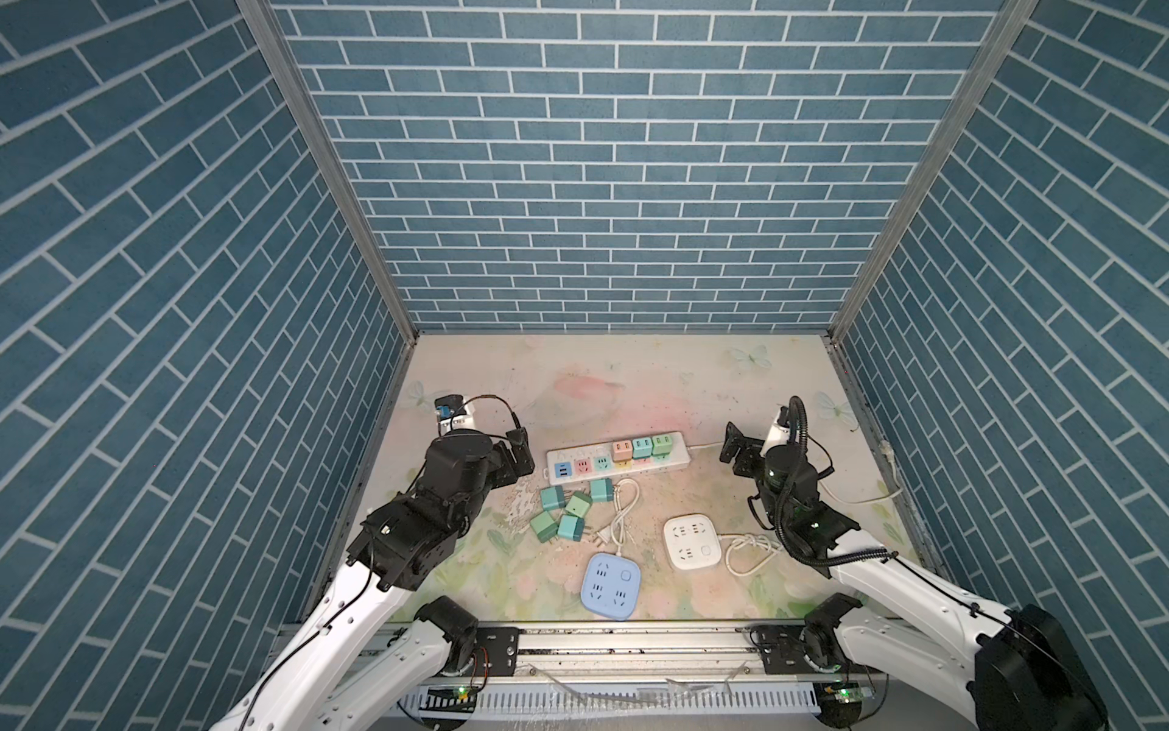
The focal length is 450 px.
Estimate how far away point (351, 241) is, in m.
1.010
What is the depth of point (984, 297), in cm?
79.0
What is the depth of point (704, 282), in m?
1.143
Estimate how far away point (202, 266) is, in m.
0.624
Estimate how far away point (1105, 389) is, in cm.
59.8
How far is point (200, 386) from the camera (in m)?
0.617
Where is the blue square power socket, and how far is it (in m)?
(612, 582), 0.801 m
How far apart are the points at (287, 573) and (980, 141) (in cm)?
145.7
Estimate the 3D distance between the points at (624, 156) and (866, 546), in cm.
79.2
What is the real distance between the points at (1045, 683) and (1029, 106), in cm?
81.3
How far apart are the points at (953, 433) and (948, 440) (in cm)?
2.5
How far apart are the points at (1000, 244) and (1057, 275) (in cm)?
11.5
